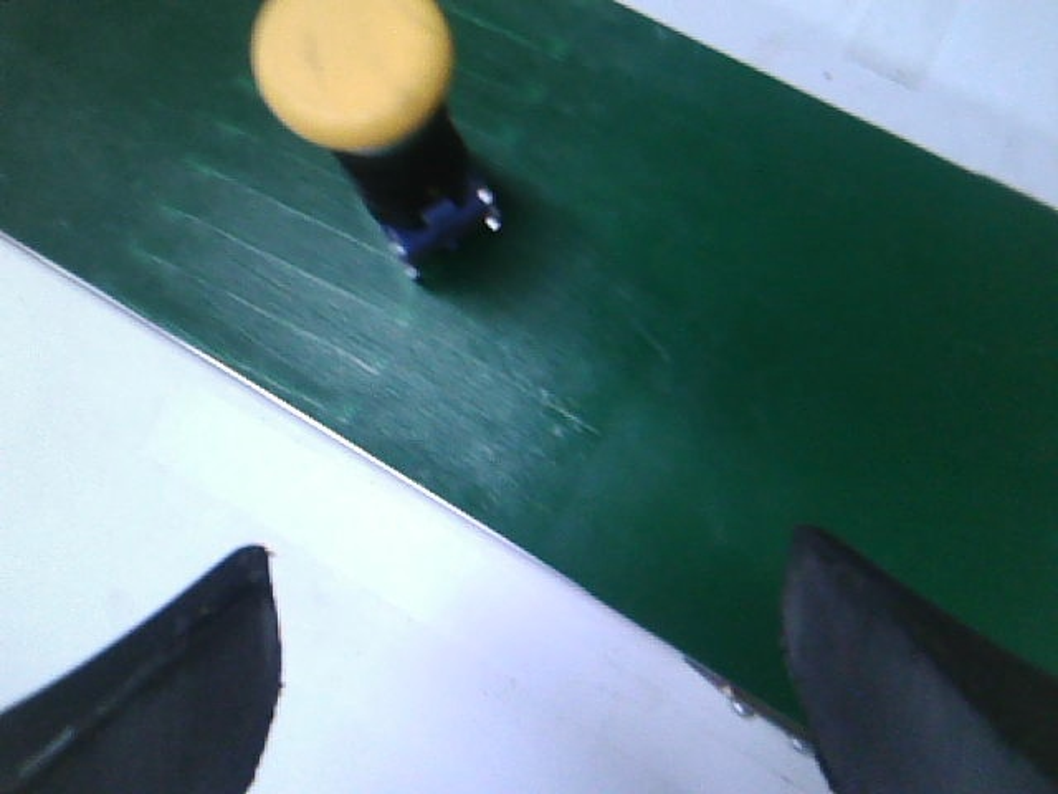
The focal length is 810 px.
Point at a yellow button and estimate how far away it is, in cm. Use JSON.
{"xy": [354, 73], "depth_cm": 15.0}
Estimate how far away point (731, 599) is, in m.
0.20
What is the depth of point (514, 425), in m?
0.21
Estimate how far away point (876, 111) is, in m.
0.29
